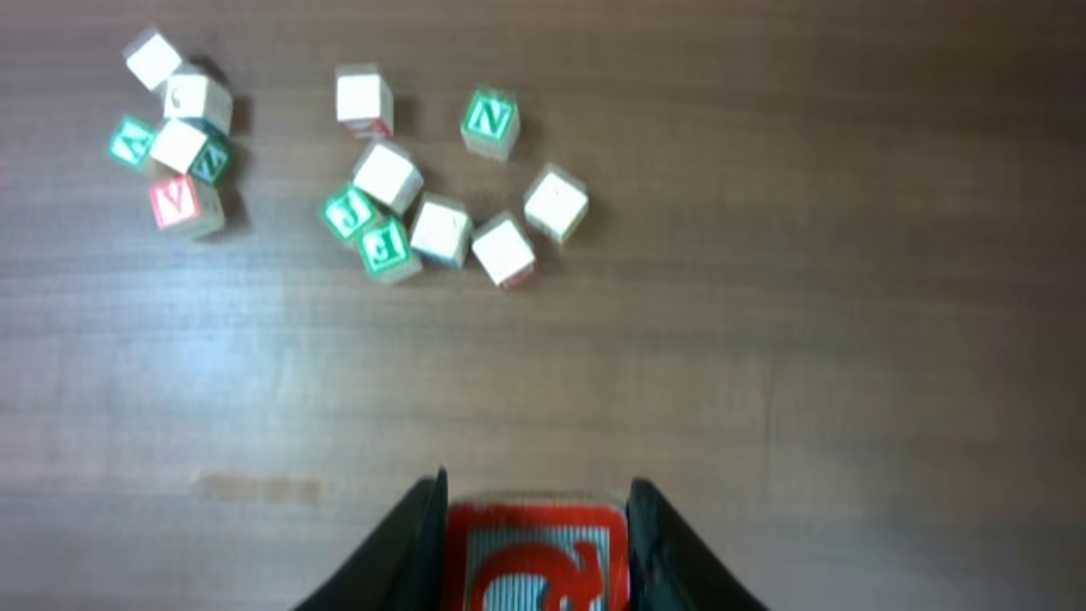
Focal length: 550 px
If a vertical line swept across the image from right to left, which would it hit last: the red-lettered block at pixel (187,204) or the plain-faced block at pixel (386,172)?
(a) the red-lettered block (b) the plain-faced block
(a)
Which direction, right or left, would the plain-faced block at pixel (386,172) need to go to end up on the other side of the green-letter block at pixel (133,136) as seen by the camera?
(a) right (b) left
(b)
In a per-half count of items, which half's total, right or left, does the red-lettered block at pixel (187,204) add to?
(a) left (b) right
(a)
